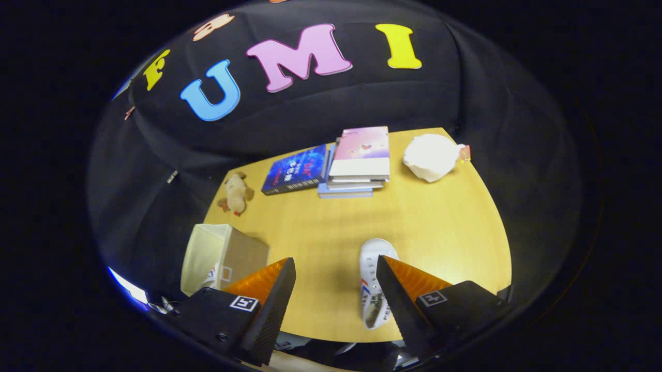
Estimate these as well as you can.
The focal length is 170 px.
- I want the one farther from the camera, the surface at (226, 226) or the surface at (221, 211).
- The surface at (221, 211).
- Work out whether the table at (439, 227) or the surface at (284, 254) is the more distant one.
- The farther one is the surface at (284, 254).
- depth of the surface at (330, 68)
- Looks like 0.477 m.
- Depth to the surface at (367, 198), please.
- Close to 0.470 m.
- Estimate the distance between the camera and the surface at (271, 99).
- Its depth is about 0.581 m.
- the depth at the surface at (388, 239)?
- I'd estimate 0.373 m.
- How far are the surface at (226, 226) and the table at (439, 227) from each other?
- Roughly 0.509 m.
